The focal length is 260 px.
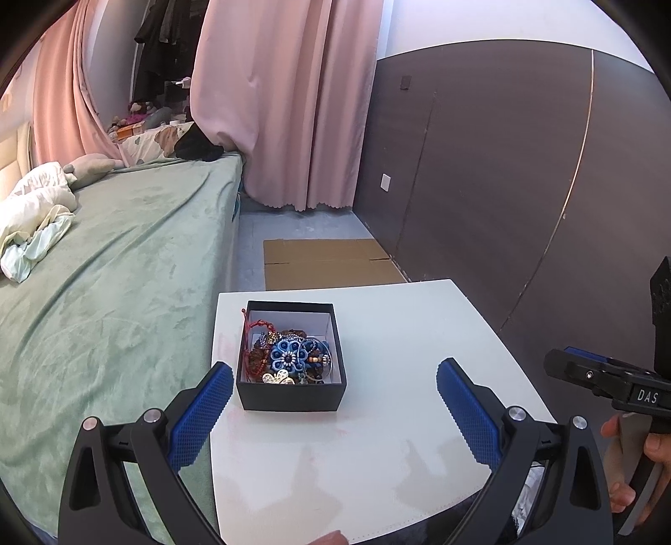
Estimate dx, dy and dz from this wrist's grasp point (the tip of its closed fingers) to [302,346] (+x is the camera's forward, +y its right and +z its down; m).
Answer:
(0.153, -0.037, 0.033)

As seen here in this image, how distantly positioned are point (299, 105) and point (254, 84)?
1.005 feet

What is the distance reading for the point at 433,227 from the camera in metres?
1.045

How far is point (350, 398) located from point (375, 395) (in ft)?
0.098

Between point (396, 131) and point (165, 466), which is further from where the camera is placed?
point (396, 131)

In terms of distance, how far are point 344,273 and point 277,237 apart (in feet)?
1.591

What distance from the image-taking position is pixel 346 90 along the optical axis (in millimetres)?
1250

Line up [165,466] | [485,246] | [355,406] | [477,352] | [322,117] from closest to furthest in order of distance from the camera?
[165,466] < [355,406] < [477,352] < [485,246] < [322,117]

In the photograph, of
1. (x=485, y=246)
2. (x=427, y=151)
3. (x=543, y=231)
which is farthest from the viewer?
(x=427, y=151)

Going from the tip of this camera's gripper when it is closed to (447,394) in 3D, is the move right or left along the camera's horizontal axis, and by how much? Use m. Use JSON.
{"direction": "right", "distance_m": 0.047}

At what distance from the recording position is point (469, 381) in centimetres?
8.5

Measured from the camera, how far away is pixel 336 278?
3.976ft

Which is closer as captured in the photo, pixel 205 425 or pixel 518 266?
pixel 205 425

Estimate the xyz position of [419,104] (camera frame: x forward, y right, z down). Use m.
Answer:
(0.963, 0.403, -0.879)

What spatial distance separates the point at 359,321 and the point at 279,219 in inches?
56.07

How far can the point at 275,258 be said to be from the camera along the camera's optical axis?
128.4 centimetres

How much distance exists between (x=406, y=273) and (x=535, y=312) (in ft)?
2.443

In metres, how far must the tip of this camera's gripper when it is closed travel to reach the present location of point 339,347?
0.140

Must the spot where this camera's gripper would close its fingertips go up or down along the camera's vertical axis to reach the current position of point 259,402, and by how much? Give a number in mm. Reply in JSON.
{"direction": "down", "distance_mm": 81}

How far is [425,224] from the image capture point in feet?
3.591

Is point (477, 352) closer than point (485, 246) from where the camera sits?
Yes

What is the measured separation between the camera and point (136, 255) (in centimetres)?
42.6

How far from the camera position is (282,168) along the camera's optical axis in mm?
1498

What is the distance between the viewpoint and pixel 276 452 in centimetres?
21.2

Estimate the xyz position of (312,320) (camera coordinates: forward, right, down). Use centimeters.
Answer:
(32.2, -2.9, 4.2)

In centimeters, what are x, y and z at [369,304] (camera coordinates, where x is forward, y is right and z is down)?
(41.3, 5.4, 2.8)

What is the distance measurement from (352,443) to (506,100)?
990mm
